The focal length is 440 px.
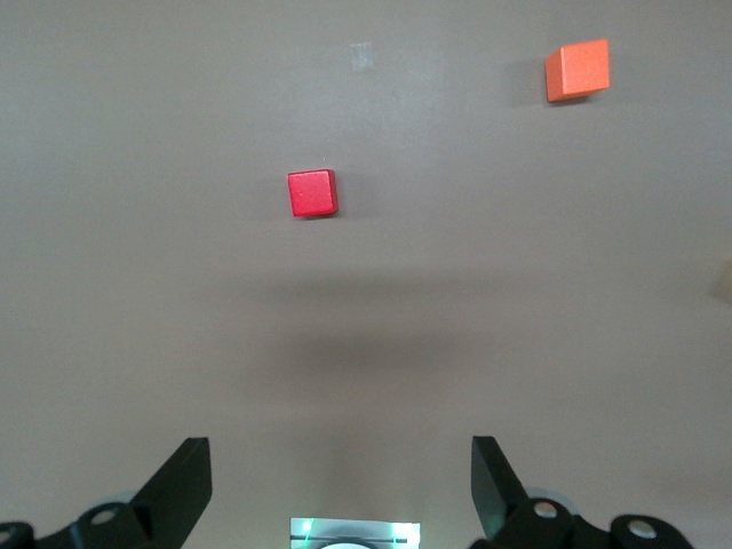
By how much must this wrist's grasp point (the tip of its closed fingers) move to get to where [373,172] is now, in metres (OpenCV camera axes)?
(0.015, -0.194, 0.379)

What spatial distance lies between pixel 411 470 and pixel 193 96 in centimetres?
57.6

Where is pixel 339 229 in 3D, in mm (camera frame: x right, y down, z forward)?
(-38, -63, 560)

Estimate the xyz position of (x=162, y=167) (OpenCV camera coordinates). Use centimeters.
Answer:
(-25.7, -13.9, 54.8)

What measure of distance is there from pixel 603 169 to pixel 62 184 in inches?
26.49

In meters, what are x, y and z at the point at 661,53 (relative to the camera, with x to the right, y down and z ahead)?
(0.334, -0.259, 0.502)

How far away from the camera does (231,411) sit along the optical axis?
62.5 centimetres

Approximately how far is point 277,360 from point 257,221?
19.0 centimetres

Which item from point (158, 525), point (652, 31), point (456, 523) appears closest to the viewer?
point (158, 525)

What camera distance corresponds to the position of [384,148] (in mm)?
536

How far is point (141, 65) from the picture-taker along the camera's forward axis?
0.520 meters

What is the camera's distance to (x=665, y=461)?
625mm

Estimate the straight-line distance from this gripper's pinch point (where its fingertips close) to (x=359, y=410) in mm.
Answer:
470

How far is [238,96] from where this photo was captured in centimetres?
52.6

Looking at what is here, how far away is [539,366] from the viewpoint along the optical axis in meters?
0.596

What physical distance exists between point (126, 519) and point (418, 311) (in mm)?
495

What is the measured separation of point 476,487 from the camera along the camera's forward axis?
0.146m

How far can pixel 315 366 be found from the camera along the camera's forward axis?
23.81 inches

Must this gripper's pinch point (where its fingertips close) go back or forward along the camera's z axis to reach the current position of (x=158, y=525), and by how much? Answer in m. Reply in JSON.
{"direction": "back", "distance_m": 0.049}

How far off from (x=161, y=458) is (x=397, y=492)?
350mm

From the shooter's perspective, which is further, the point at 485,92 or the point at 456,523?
the point at 456,523

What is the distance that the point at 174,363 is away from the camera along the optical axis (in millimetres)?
610

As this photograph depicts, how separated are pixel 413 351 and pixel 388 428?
121 mm

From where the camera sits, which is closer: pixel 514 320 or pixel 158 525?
pixel 158 525

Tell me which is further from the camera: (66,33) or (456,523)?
(456,523)

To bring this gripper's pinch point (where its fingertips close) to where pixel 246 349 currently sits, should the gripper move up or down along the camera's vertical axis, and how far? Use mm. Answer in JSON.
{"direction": "down", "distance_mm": 33}

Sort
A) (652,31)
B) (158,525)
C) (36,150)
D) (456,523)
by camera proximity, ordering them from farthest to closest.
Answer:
1. (456,523)
2. (36,150)
3. (652,31)
4. (158,525)
